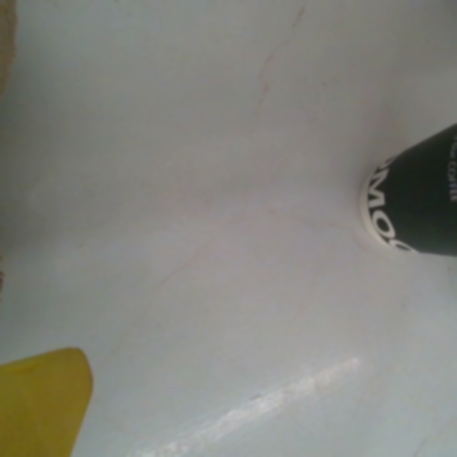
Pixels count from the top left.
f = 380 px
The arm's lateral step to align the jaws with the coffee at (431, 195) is 8.0cm right.
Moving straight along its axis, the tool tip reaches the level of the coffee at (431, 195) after 11.0cm.
